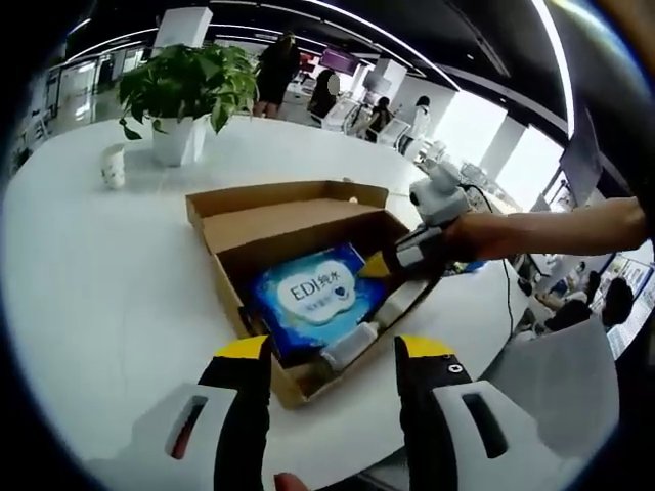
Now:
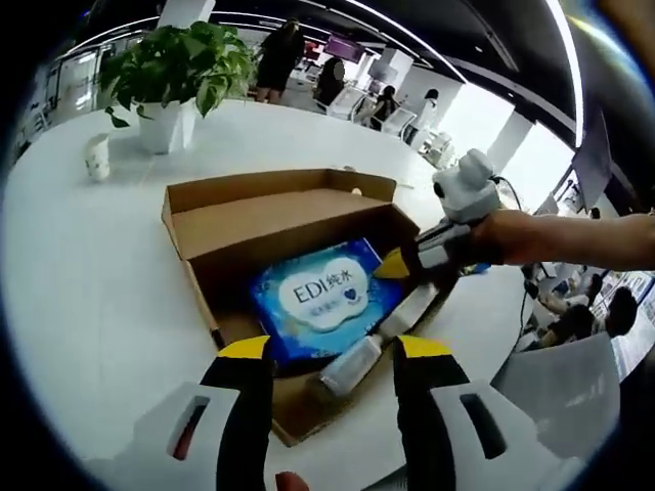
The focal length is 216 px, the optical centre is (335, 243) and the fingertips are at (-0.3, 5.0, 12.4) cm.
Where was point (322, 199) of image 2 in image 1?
[326, 207]
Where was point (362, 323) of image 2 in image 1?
[352, 316]
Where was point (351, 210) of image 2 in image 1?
[345, 216]
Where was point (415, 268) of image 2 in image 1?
[395, 268]
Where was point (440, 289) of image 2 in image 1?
[427, 285]
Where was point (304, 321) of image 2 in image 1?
[301, 316]
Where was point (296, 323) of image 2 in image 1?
[294, 318]
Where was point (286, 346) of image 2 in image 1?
[288, 335]
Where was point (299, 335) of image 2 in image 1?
[298, 327]
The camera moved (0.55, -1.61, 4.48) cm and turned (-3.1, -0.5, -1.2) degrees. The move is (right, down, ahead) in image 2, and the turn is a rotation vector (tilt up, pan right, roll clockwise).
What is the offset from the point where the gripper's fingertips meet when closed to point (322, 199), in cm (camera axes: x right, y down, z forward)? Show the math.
In image 1: (326, 207)
Lens distortion: small
Without the rotation = (326, 207) rotated by (3.1, 0.5, 1.2) degrees = (329, 195)
Shift in x = 329 - 322 = 7 px, too small to triangulate
Estimated depth ≈ 32.0 cm
Right of the camera = (x - centre x) * depth / focal length = (322 - 335) * 32.0 / 216 = -1.9 cm
Down from the camera = (y - centre y) * depth / focal length = (199 - 243) * 32.0 / 216 = -6.5 cm
Offset = (right, down, depth) - fingertips = (-1.9, -6.5, 32.0) - (-0.3, 5.0, 12.4) = (-1.6, -11.5, 19.6) cm
Between the fingers? no
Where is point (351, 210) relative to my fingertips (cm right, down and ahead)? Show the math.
In image 1: (345, 216)
Lens distortion: small
Without the rotation = (345, 216) rotated by (3.1, 0.5, 1.2) degrees = (348, 204)
Shift in y = 204 - 210 = -6 px, too small to triangulate
Estimated depth ≈ 27.5 cm
Right of the camera = (x - centre x) * depth / focal length = (351 - 335) * 27.5 / 216 = 2.0 cm
Down from the camera = (y - centre y) * depth / focal length = (210 - 243) * 27.5 / 216 = -4.2 cm
Offset = (right, down, depth) - fingertips = (2.0, -4.2, 27.5) - (-0.3, 5.0, 12.4) = (2.3, -9.2, 15.1) cm
Between the fingers? no
